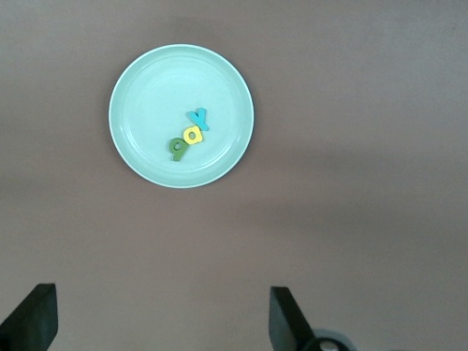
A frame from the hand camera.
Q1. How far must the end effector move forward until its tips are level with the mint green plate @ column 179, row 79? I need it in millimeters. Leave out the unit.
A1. 357

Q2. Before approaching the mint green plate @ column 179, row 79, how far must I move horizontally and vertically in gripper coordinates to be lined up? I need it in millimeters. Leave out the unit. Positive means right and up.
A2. -1, 135

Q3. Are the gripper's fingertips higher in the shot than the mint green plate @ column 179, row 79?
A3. no

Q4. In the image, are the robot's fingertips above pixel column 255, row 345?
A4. yes

